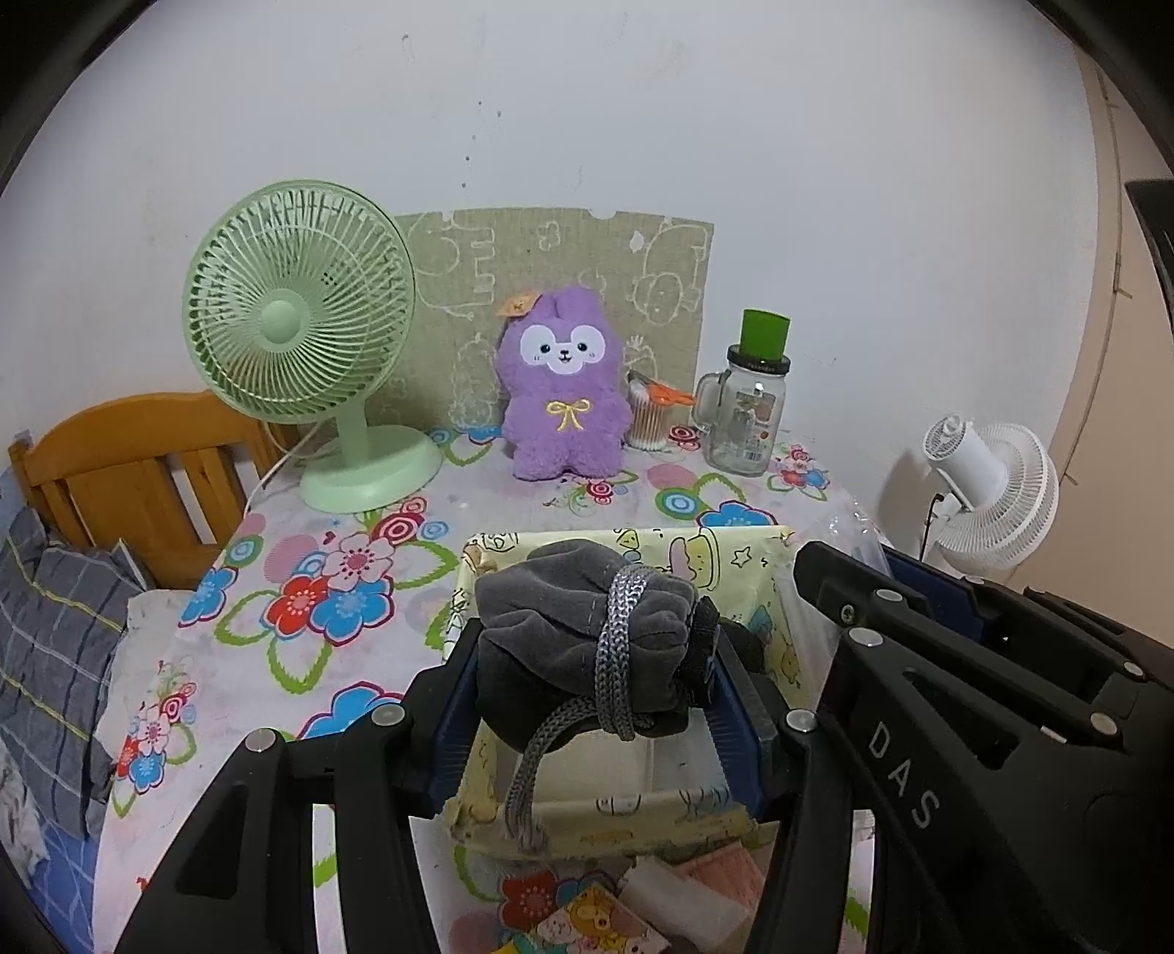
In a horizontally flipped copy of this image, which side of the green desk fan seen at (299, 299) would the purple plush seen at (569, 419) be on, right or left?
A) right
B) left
B) left
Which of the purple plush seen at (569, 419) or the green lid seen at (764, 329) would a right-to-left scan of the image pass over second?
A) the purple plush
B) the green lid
A) the purple plush
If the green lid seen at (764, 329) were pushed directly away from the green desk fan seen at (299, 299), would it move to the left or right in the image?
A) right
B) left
A) right
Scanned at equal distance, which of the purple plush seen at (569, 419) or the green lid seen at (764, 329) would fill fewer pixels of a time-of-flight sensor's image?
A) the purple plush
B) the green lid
B) the green lid
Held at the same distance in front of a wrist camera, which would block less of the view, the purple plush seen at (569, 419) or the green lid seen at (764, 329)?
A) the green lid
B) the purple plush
A) the green lid
